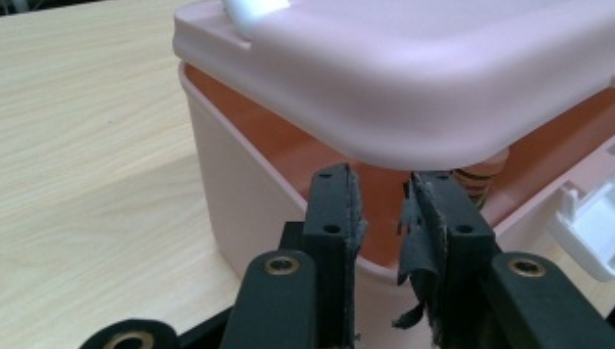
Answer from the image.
[request] The white latch near (x=604, y=226) is how far from the camera in mm?
[reply] Roughly 166 mm
[request] How far away from the viewer does pixel (x=349, y=44) sit in mm?
[reply] Roughly 100 mm
[request] Looking at this photo, is pixel (x=138, y=85) or pixel (x=351, y=89) farther from where the picture was taken?
[reply] Pixel (x=138, y=85)
[request] Along the viewing direction, how far away is pixel (x=520, y=297) in mm?
[reply] Roughly 60 mm
[request] I want to know how far pixel (x=220, y=144) is from the white latch near (x=604, y=226). Give it in mm.
[reply] Roughly 166 mm
[request] What's the distance to pixel (x=112, y=199) from the camera position in mm?
[reply] Roughly 308 mm
